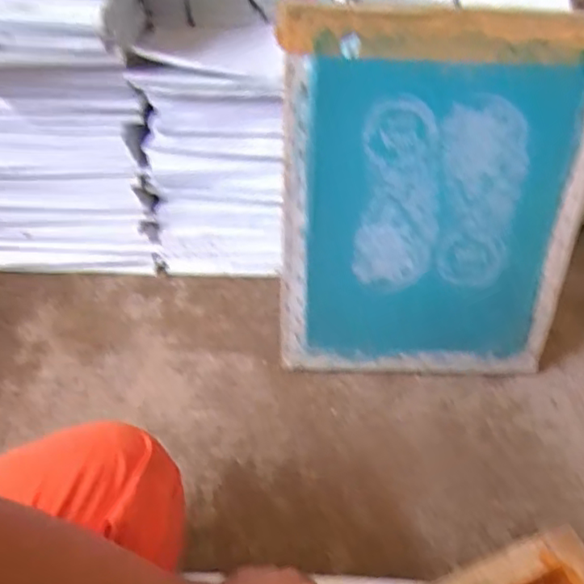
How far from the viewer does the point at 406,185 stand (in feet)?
2.293

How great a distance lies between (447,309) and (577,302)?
283mm

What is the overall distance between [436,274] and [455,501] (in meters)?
0.279

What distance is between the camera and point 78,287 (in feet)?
3.129

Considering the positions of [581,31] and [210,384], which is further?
[210,384]

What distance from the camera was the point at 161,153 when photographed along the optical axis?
881mm

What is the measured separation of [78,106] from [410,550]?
2.299 ft

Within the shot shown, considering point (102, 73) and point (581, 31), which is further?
point (102, 73)

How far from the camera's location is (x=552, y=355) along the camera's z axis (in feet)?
2.843

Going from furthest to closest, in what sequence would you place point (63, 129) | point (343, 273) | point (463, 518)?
point (63, 129)
point (343, 273)
point (463, 518)

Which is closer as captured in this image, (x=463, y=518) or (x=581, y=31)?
(x=581, y=31)

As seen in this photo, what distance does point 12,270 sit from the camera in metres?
0.988

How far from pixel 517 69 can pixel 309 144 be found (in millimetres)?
235

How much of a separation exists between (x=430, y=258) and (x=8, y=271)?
671 millimetres

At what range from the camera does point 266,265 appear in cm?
95.8

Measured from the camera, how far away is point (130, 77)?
2.579ft

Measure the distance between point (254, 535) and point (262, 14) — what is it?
71.7cm

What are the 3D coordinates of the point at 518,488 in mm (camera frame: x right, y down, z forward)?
(278, 241, 708)

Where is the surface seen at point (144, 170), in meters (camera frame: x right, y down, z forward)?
(-0.211, -0.174, 0.891)

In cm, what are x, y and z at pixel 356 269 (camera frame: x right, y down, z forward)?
(8.2, -2.8, 75.5)

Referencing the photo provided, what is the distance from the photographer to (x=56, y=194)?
0.922 meters

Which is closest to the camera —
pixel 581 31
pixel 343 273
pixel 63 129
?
pixel 581 31

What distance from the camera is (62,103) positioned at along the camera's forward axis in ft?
2.720
